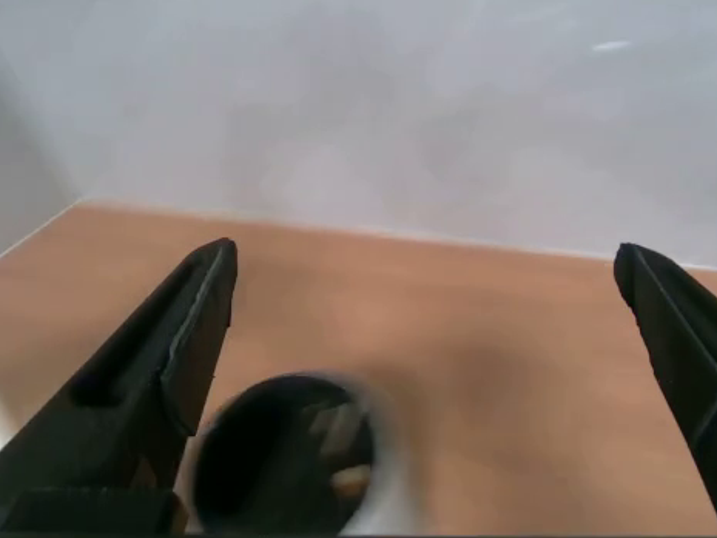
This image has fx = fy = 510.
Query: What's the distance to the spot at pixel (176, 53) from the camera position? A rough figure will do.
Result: 78 cm
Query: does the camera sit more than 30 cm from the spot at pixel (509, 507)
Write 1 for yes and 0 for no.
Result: 1
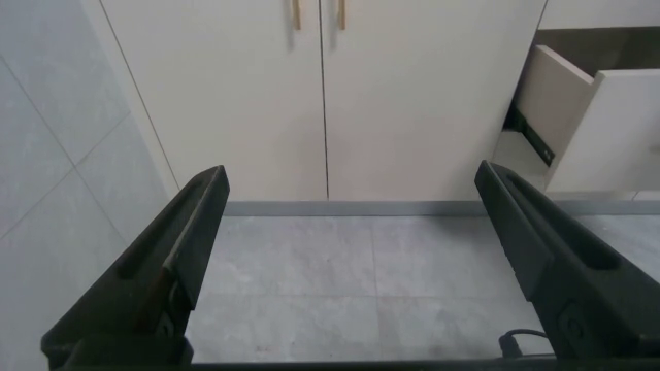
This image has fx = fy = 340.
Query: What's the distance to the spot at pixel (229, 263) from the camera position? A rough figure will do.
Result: 93 cm
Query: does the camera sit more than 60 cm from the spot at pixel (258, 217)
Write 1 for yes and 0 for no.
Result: 1
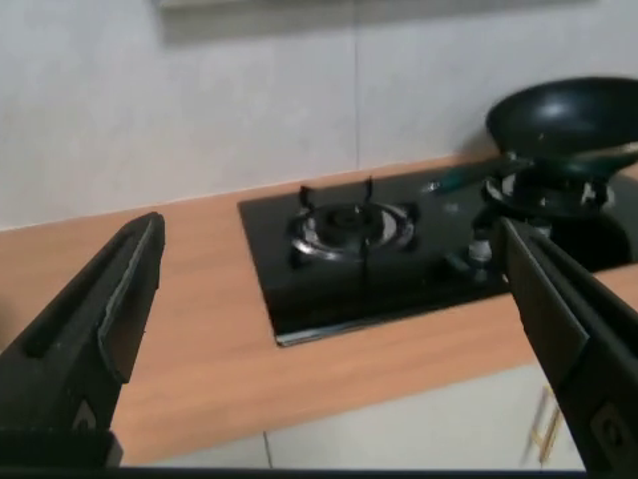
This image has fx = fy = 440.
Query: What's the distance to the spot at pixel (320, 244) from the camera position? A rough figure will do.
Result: 68 cm
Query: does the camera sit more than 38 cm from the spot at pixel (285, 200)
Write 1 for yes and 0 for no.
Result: 1
